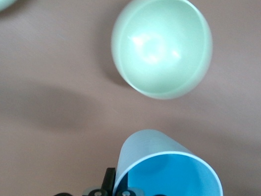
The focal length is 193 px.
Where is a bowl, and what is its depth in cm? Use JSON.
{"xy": [162, 44], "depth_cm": 29.9}
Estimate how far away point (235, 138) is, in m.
0.385
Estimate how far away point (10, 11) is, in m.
0.268
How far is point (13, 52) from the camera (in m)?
0.283
